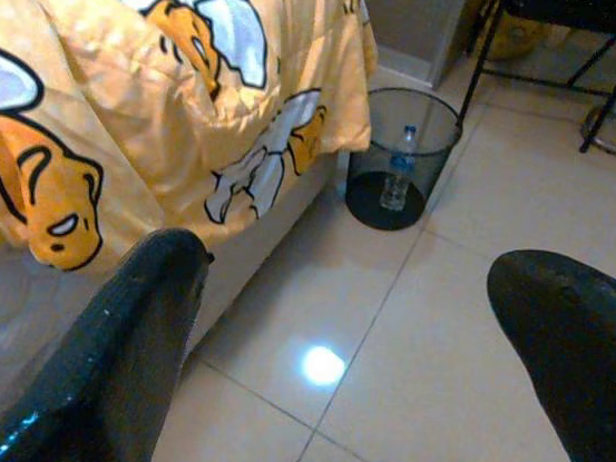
Taking 2.6 centimetres as the threshold, is the point at (54,362) beyond it from the camera?
yep

Let me know the depth of the point at (165,95). [cm] A rough figure will do.
44 centimetres or so.

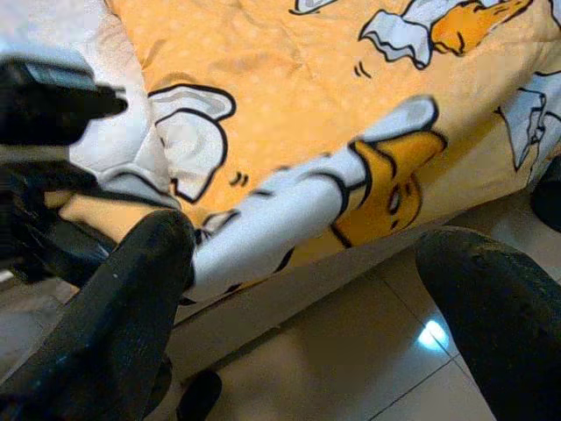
Taking 36 centimetres as the threshold, is the point at (511,217) beyond it from the camera?
yep

Let me know the depth of the point at (86,88). [cm] A rough figure will do.
18 centimetres or so.

